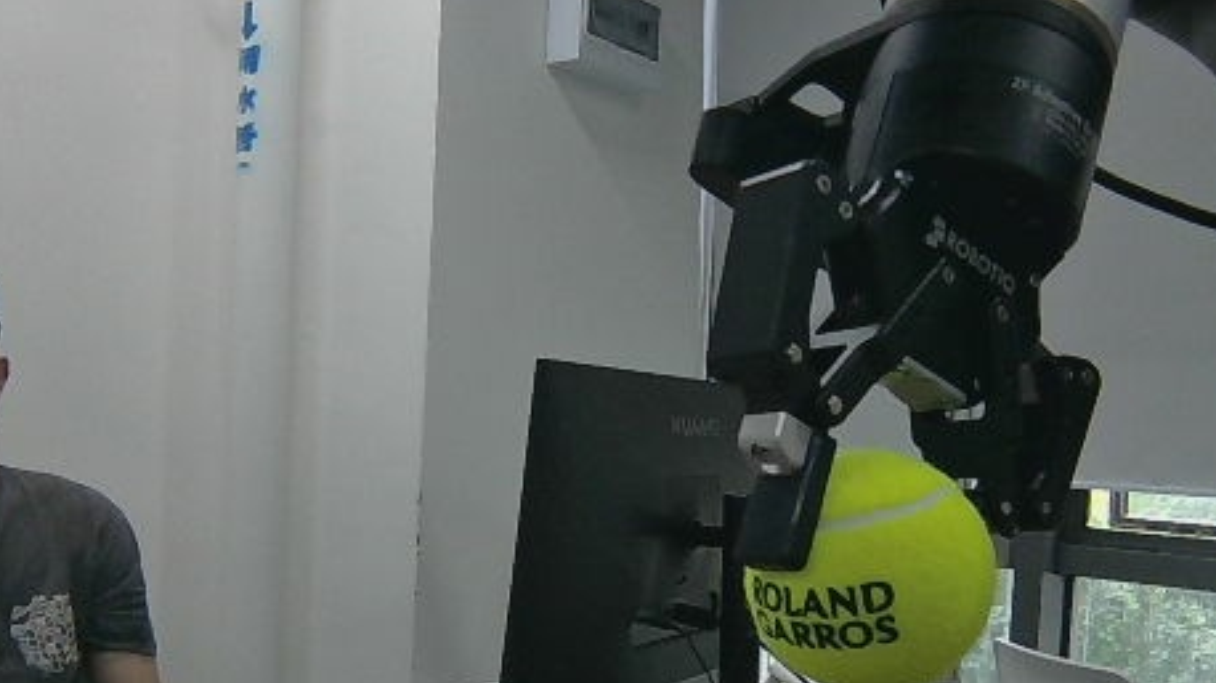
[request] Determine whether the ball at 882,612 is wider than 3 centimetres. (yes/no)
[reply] Yes
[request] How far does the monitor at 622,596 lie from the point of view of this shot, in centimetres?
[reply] Estimated at 117.7 centimetres.
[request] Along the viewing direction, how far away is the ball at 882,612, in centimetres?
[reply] The depth is 33.7 centimetres.
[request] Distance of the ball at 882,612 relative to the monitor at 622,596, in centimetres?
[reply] It's about 84.9 centimetres.
